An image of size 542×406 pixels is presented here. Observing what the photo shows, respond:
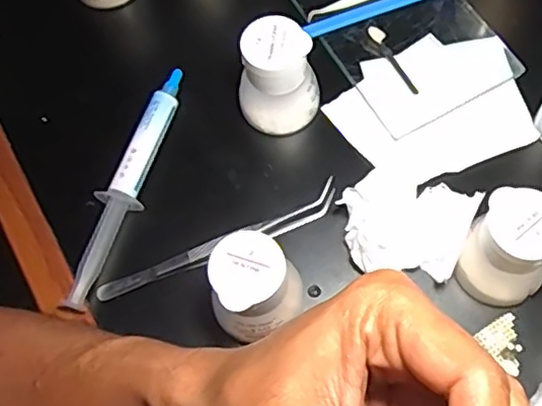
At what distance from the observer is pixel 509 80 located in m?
0.395

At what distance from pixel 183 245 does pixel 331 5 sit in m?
0.191

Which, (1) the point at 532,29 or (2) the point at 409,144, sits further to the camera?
(1) the point at 532,29

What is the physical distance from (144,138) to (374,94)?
147mm

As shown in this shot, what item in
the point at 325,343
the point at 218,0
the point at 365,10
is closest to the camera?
the point at 325,343

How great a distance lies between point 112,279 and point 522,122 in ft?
0.867

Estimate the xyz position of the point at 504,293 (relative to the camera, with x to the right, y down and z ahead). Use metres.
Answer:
(0.125, 0.048, 0.329)

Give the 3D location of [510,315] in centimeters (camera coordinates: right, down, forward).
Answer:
(12.8, 6.0, 33.0)

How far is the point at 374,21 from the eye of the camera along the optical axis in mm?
416

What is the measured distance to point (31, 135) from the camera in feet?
1.584

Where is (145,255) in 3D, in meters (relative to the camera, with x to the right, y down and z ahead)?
(-0.073, 0.031, 0.369)

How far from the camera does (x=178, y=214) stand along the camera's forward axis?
382mm

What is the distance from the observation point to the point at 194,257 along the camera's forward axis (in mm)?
358

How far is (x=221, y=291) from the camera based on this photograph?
0.973ft

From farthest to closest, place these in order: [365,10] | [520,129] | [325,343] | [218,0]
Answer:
1. [218,0]
2. [365,10]
3. [520,129]
4. [325,343]

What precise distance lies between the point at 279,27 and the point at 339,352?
0.214m

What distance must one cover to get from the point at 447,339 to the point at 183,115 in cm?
26.6

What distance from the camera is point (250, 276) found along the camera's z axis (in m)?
0.298

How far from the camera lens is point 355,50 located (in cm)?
41.3

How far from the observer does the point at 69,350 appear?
272mm

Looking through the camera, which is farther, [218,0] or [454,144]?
[218,0]

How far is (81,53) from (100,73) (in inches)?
0.80

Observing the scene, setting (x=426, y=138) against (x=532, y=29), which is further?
(x=532, y=29)
